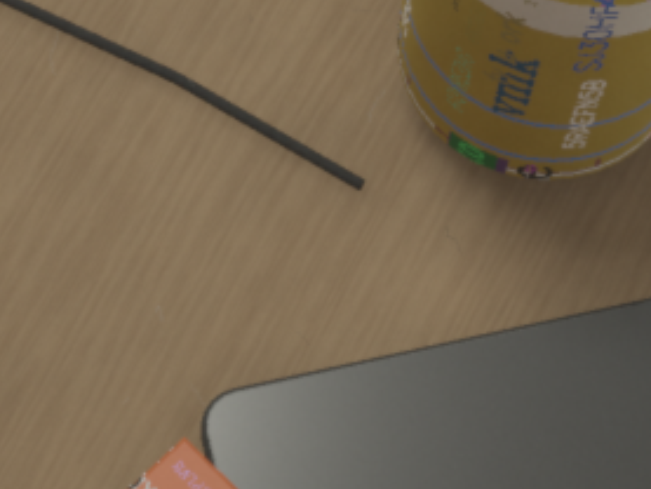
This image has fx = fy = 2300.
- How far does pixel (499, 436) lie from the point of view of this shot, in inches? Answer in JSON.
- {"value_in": 23.3}
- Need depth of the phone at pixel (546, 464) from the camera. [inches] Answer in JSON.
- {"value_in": 23.2}
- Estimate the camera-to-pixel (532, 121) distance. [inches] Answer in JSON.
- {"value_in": 23.3}
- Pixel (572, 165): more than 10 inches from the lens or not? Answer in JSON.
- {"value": true}
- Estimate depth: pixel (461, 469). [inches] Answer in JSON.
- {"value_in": 23.2}
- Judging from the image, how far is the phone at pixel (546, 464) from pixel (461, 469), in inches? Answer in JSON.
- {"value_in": 0.9}
